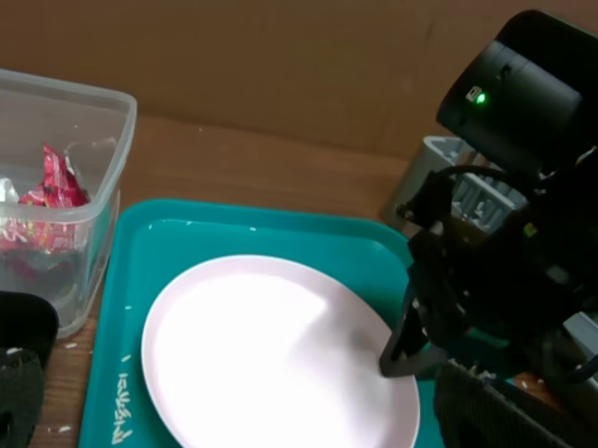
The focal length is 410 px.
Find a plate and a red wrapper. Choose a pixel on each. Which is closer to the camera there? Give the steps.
Plate: at (266, 338), depth ≈ 30.0 cm
Red wrapper: at (39, 239), depth ≈ 22.7 cm
Comparison: 22.7 < 30.0
Answer: red wrapper
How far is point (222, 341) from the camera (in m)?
0.29
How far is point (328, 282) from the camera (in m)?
0.34
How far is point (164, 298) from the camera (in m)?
0.30
